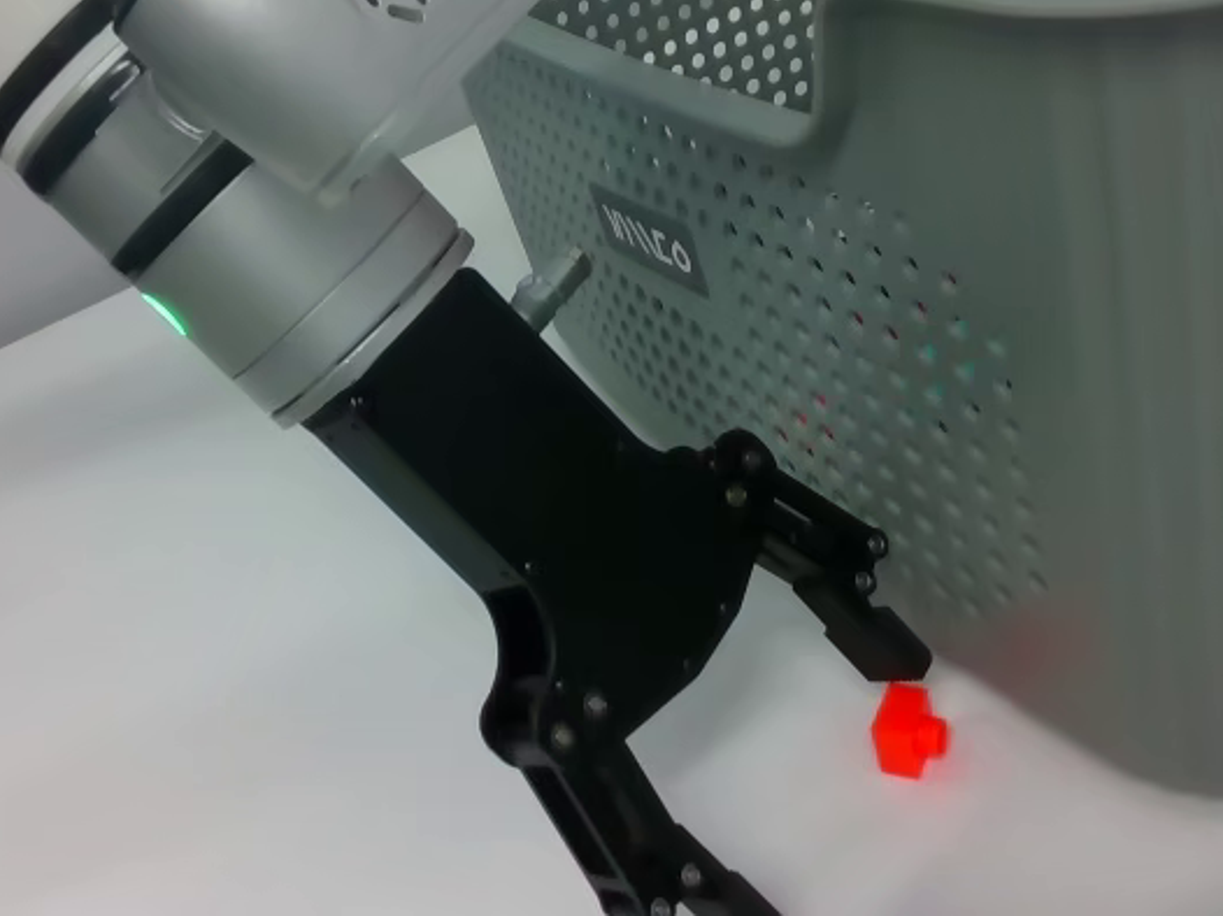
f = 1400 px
depth to the grey-green storage bin ... 28cm
the small red block distance from lens ... 33cm
